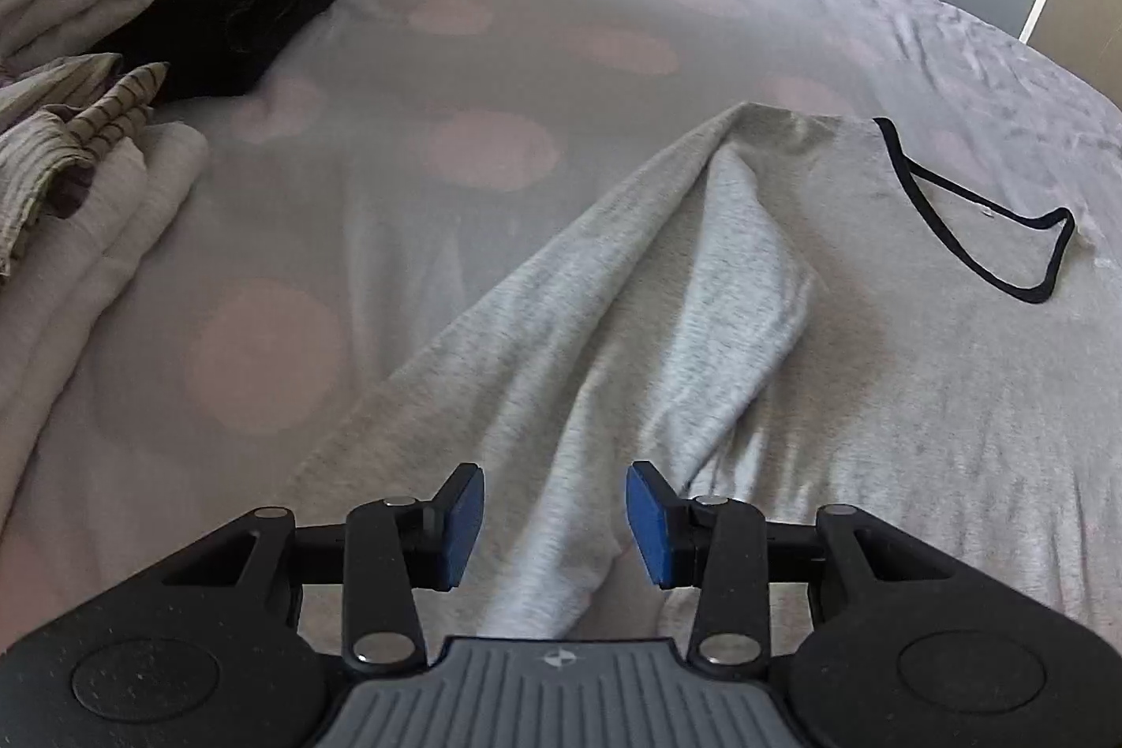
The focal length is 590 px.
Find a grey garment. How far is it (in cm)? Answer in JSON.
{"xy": [632, 342], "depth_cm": 25.8}
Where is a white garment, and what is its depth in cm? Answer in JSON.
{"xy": [106, 0], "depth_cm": 23.6}
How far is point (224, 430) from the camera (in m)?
0.211
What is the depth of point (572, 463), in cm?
22.2
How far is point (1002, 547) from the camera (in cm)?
21.0
